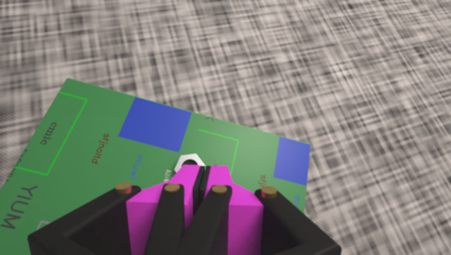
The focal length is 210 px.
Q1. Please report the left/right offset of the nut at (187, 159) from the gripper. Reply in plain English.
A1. The off-center distance of the nut at (187, 159) from the gripper centerline is 2.1 centimeters left.

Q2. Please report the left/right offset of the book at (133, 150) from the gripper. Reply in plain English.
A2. The off-center distance of the book at (133, 150) from the gripper centerline is 6.3 centimeters left.

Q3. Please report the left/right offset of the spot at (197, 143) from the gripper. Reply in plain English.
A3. The off-center distance of the spot at (197, 143) from the gripper centerline is 1.6 centimeters left.

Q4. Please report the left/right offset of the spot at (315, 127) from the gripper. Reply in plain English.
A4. The off-center distance of the spot at (315, 127) from the gripper centerline is 9.1 centimeters right.

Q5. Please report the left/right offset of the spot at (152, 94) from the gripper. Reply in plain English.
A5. The off-center distance of the spot at (152, 94) from the gripper centerline is 6.0 centimeters left.

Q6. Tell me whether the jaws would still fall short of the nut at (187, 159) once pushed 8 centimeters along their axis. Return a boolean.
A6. false

